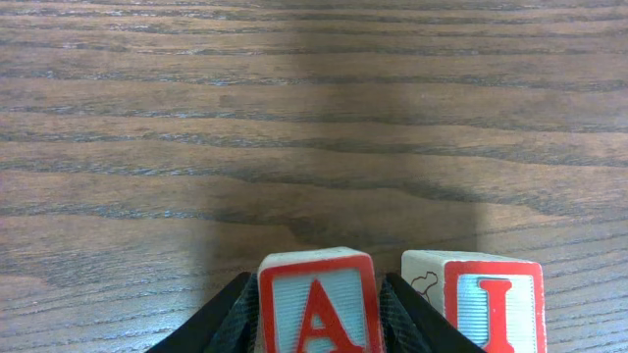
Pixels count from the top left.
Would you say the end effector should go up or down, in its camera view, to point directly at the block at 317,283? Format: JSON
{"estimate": "up"}
